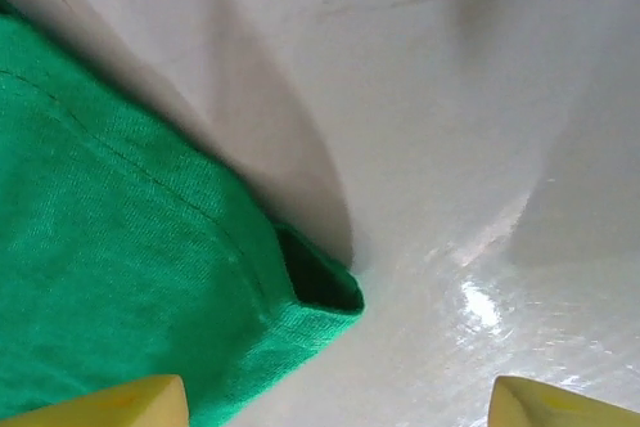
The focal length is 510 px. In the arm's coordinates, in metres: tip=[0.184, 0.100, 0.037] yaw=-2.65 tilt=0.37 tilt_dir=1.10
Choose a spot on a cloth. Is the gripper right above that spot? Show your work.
Cloth: at (98, 257)
Spot straight below the gripper: (370, 311)
Offset right in the picture ≈ -0.070 m
Offset up in the picture ≈ -0.002 m
Picture right, in the arm's axes = (cos(yaw), sin(yaw)) = (cos(-2.65), sin(-2.65)) = (-0.882, -0.472)
Picture up, in the arm's axes = (-sin(yaw), cos(yaw)) = (0.472, -0.882)
Move = offset right × picture right + offset up × picture up = -0.070 × (-0.882, -0.472) + (-0.002) × (0.472, -0.882) = (0.061, 0.035) m
Goal = tip + move = (0.184, 0.100) + (0.061, 0.035) = (0.245, 0.135) m
Distance to move = √(0.061² + 0.035²) = 0.070 m
Lined up (within 0.02 m)? 0.070 ≥ 0.02, so no
